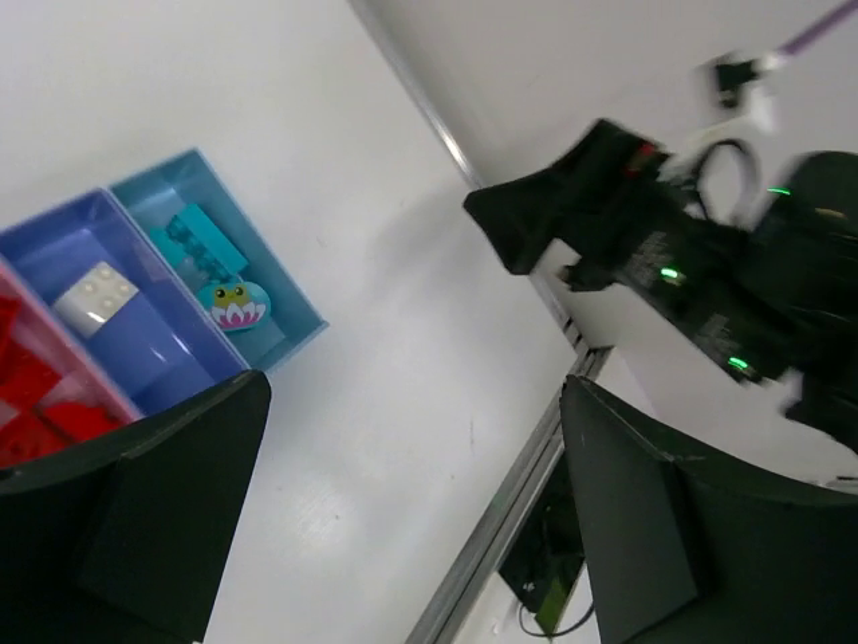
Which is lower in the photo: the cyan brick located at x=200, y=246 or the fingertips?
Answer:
the fingertips
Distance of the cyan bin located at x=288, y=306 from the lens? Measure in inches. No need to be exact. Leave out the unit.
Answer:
17
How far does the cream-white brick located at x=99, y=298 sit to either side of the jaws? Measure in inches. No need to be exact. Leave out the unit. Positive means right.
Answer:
-9
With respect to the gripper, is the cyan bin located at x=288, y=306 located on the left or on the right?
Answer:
left
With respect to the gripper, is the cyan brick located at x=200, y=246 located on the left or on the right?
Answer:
left
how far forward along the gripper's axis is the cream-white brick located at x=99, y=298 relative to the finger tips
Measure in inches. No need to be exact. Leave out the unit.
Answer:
7
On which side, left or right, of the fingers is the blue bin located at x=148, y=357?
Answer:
left
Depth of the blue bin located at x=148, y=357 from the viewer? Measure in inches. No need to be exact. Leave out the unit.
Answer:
16
